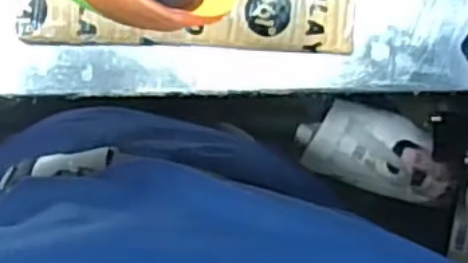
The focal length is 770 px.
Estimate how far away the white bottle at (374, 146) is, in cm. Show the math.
Opposite edges: (296, 131), (452, 183)
Real size: about 27.5 cm
Size in the image = sqrt((452 - 296)^2 + (183 - 131)^2) = 164 px
Distance = focal length * real size / size in the image = 770 * 27.5 / 164 = 129.1 cm
